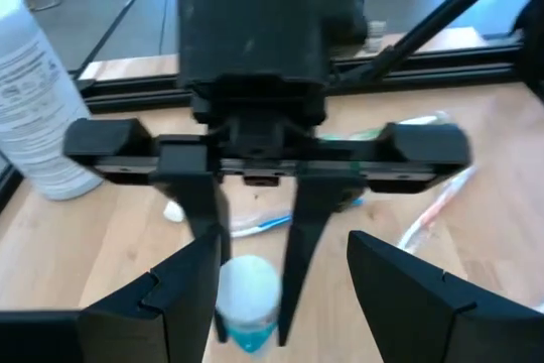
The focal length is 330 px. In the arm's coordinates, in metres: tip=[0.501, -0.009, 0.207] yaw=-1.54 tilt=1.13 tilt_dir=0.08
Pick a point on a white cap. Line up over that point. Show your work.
White cap: pixel (248, 296)
Going straight down, the gripper lands at: (287, 295)
Offset right in the image ≈ -0.012 m
Offset up in the image ≈ -0.016 m
Image right, in the arm's axes = (cos(yaw), sin(yaw)) = (cos(-1.54), sin(-1.54)) = (0.031, -1.000)
Image up, in the arm's axes = (-sin(yaw), cos(yaw)) = (1.000, 0.031)
Move = offset right × image right + offset up × image up = -0.012 × (0.031, -1.000) + (-0.016) × (1.000, 0.031) = (-0.016, 0.012) m
Target = tip + move = (0.501, -0.009) + (-0.016, 0.012) = (0.485, 0.003) m
Distance to move = √((-0.016)² + 0.012²) = 0.02000 m
Lined up to begin with (within 0.02 m)? 0.02000 ≥ 0.02, so no
